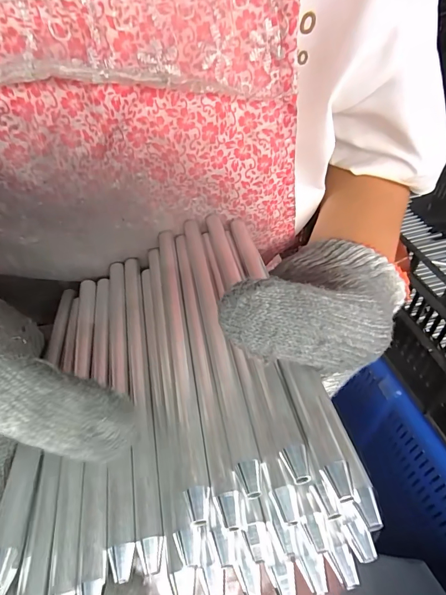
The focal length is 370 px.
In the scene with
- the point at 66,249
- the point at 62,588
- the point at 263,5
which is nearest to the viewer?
the point at 62,588

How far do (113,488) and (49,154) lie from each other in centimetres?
14.1

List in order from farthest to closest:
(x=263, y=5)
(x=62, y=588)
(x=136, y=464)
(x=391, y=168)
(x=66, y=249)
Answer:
(x=391, y=168), (x=66, y=249), (x=263, y=5), (x=136, y=464), (x=62, y=588)

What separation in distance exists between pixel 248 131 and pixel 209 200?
42 mm

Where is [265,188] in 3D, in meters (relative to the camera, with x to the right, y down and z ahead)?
(0.024, -0.061, 0.205)

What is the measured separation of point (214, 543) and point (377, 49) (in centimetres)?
22.2

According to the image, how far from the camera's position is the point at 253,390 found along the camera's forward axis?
5.06 inches

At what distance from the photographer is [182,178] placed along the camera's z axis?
0.194 m

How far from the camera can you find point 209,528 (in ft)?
0.367

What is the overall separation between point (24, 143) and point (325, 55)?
15.5 centimetres

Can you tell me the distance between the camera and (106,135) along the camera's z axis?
0.547 ft

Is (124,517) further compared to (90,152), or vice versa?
(90,152)

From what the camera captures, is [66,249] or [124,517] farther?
[66,249]

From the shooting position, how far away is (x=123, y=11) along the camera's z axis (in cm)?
14.3

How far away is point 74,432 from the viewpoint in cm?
12.3

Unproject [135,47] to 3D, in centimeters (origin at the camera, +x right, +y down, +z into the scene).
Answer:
(-3.6, -10.3, 15.1)

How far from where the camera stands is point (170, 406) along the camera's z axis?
0.465 ft

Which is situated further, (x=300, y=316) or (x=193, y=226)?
(x=193, y=226)

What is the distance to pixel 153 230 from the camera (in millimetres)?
215

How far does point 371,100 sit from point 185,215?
126 mm

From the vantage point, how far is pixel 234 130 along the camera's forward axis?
0.184m

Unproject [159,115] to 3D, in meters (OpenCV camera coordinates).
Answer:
(-0.030, -0.086, 0.172)
